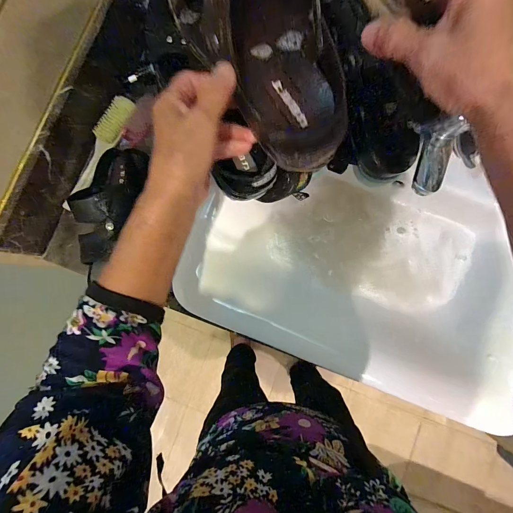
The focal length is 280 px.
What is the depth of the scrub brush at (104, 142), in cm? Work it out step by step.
Edge pixels: (123, 95), (73, 193)
Real size across the view: about 20.2 cm
Size in the image = sqrt((123 - 73)^2 + (193 - 95)^2) = 110 px
Distance = focal length * real size / size in the image = 280 * 20.2 / 110 = 51.4 cm
